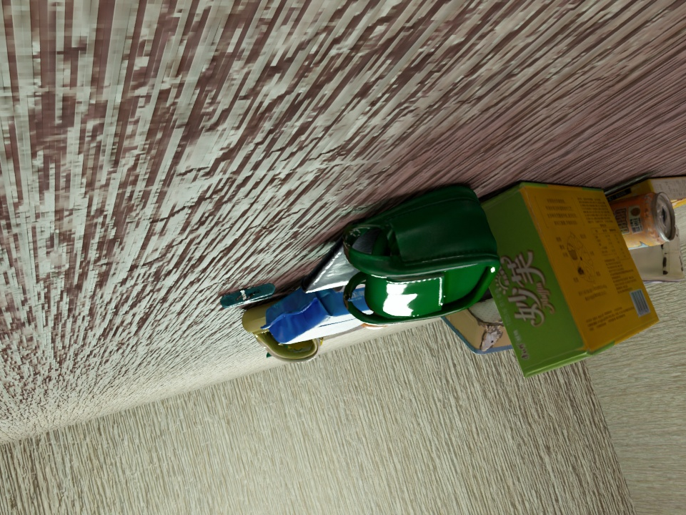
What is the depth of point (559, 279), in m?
0.597
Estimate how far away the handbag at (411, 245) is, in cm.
52.3
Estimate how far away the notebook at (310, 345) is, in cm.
103.4
